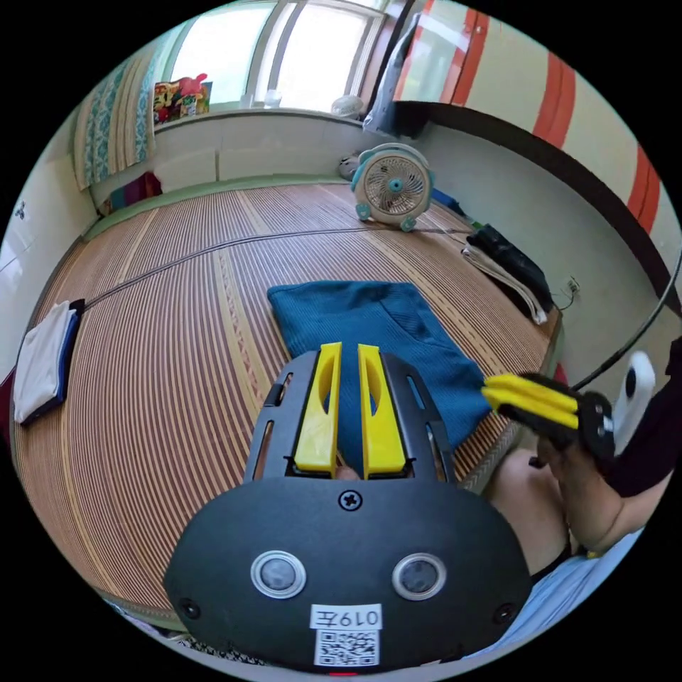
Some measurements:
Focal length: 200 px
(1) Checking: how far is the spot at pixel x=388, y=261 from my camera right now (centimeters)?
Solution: Approximately 64.9 centimeters.
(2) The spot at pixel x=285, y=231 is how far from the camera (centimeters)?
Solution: Approximately 65.7 centimeters.
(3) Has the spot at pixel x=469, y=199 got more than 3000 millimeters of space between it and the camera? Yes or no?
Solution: No.
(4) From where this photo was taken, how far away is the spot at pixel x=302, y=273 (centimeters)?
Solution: Approximately 51.9 centimeters.
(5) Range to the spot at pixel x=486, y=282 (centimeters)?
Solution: Approximately 75.5 centimeters.
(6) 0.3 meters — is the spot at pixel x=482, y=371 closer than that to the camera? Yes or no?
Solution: No.
